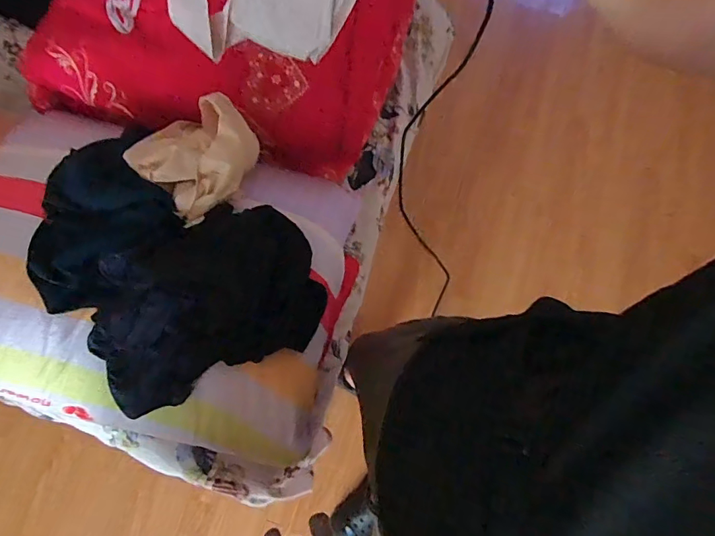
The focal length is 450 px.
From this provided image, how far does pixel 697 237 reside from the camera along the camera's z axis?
1.675 metres

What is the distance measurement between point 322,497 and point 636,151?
5.141 feet

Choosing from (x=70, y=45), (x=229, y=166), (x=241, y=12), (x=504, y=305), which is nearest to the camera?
(x=241, y=12)

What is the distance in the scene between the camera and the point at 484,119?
1.627m

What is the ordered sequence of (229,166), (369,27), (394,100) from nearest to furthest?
(229,166), (369,27), (394,100)

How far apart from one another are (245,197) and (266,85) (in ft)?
0.602

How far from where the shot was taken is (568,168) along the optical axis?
170.5 centimetres

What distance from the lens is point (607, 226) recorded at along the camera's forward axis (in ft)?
5.622

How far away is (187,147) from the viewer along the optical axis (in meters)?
0.623

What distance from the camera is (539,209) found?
1714mm

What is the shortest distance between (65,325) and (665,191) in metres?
1.860

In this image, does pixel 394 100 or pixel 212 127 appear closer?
pixel 212 127

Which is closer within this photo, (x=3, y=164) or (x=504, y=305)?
(x=3, y=164)

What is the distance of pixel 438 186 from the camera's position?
1.648 meters

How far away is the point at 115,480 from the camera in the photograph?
1197mm

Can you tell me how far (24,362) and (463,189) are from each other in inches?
56.22

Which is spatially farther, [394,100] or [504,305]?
[504,305]

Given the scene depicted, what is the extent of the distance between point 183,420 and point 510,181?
4.711 feet

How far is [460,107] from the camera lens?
5.247 feet

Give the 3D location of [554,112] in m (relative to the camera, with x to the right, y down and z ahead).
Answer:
(0.678, -0.540, 1.650)

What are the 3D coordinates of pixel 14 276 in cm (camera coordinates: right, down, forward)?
(-46.4, 1.1, 57.3)

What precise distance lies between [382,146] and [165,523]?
3.782 ft

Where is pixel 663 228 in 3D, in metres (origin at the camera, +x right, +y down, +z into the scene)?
(1.057, -0.139, 1.691)
